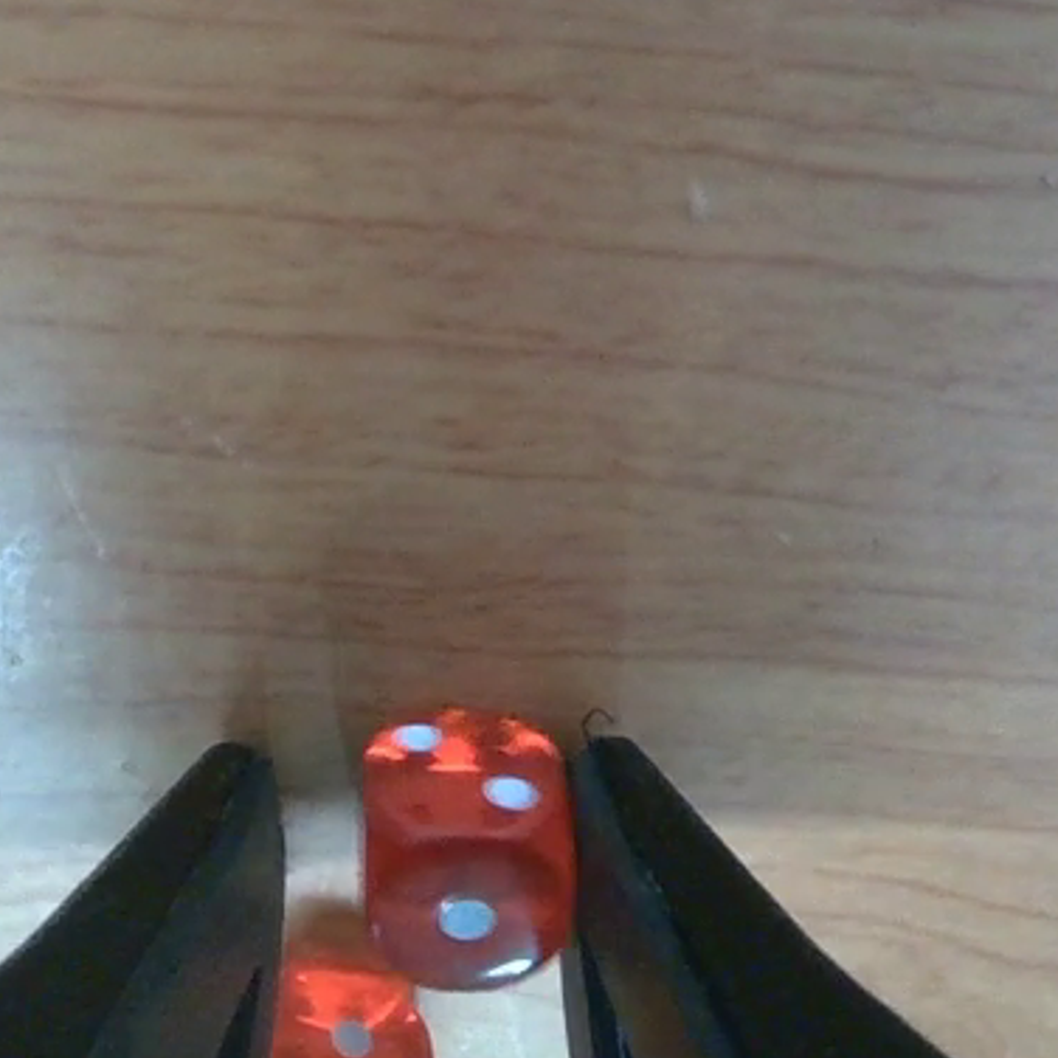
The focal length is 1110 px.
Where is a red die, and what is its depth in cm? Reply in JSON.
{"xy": [468, 800], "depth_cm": 8.1}
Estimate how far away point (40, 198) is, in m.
0.078
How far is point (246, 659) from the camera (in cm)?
9.1
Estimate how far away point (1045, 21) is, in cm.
7.7
